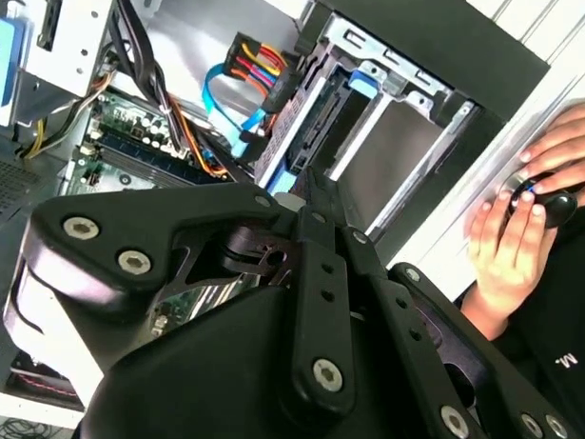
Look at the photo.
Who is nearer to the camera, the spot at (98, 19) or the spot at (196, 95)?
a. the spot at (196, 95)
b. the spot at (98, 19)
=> b
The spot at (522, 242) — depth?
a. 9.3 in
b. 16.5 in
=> b
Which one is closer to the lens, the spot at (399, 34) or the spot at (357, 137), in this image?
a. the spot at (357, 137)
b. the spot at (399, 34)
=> b
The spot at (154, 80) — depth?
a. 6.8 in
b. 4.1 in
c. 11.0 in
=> c
